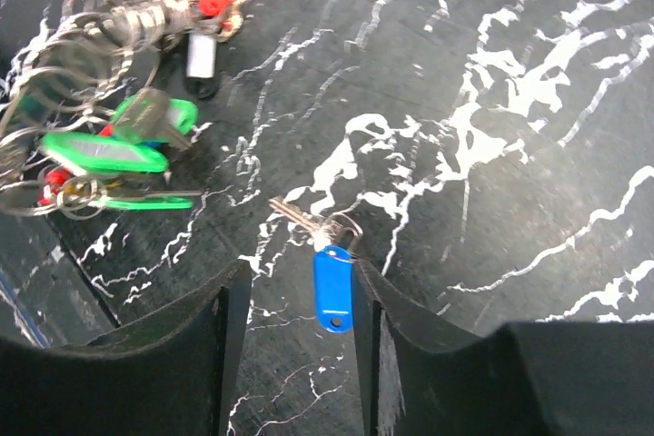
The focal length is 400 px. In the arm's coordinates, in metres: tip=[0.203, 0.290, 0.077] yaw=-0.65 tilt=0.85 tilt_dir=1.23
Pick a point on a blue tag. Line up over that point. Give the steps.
Blue tag: at (333, 258)
Spot straight below the gripper: (341, 246)
Error right in the picture ≈ -0.004 m
Error up in the picture ≈ -0.006 m
Picture right, in the arm's axes = (cos(yaw), sin(yaw)) = (cos(-0.65), sin(-0.65)) = (0.796, -0.605)
Picture up, in the arm's axes = (-sin(yaw), cos(yaw)) = (0.605, 0.796)
Move = error right × picture right + error up × picture up = -0.004 × (0.796, -0.605) + (-0.006) × (0.605, 0.796) = (-0.007, -0.002) m
Goal = tip + move = (0.203, 0.290) + (-0.007, -0.002) = (0.196, 0.288) m
Distance to move = √((-0.007)² + (-0.002)²) = 0.007 m
Lined up before the move (within 0.02 m)? 0.007 < 0.02, so yes
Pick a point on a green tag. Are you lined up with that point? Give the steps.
Green tag: at (90, 153)
Spot straight below the gripper: (341, 246)
Error right in the picture ≈ -0.063 m
Error up in the picture ≈ 0.042 m
Picture right, in the arm's axes = (cos(yaw), sin(yaw)) = (cos(-0.65), sin(-0.65)) = (0.796, -0.605)
Picture up, in the arm's axes = (-sin(yaw), cos(yaw)) = (0.605, 0.796)
Move = error right × picture right + error up × picture up = -0.063 × (0.796, -0.605) + 0.042 × (0.605, 0.796) = (-0.025, 0.072) m
Goal = tip + move = (0.203, 0.290) + (-0.025, 0.072) = (0.178, 0.362) m
Distance to move = √((-0.025)² + 0.072²) = 0.076 m
Lined up (within 0.02 m)? 0.076 ≥ 0.02, so no
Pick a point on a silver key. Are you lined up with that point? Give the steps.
Silver key: at (141, 126)
Spot straight below the gripper: (341, 246)
Error right in the picture ≈ -0.065 m
Error up in the picture ≈ 0.055 m
Picture right, in the arm's axes = (cos(yaw), sin(yaw)) = (cos(-0.65), sin(-0.65)) = (0.796, -0.605)
Picture up, in the arm's axes = (-sin(yaw), cos(yaw)) = (0.605, 0.796)
Move = error right × picture right + error up × picture up = -0.065 × (0.796, -0.605) + 0.055 × (0.605, 0.796) = (-0.018, 0.083) m
Goal = tip + move = (0.203, 0.290) + (-0.018, 0.083) = (0.185, 0.373) m
Distance to move = √((-0.018)² + 0.083²) = 0.085 m
Lined up (within 0.02 m)? 0.085 ≥ 0.02, so no
